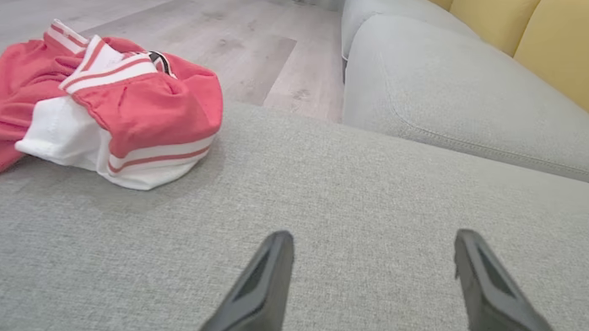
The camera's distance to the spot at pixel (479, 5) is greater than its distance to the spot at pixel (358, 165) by 169 centimetres.
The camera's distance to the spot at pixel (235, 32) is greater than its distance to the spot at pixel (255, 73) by 50 centimetres.
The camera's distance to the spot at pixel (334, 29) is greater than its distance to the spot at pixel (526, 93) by 204 centimetres.
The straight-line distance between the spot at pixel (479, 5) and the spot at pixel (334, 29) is 106 centimetres.
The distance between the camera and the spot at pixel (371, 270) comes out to 24 centimetres.
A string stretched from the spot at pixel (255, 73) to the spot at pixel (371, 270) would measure 158 centimetres.
